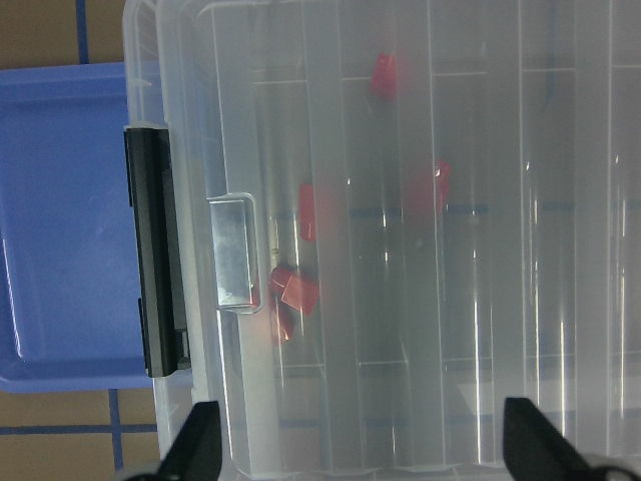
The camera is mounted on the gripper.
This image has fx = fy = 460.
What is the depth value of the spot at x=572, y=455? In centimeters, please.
11.1 cm
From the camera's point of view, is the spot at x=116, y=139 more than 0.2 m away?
Yes
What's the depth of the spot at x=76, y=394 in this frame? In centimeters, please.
51.6 cm
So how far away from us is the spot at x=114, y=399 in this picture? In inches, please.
20.3 in
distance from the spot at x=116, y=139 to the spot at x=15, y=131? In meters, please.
0.105 m
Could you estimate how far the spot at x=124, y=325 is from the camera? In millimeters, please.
503 mm
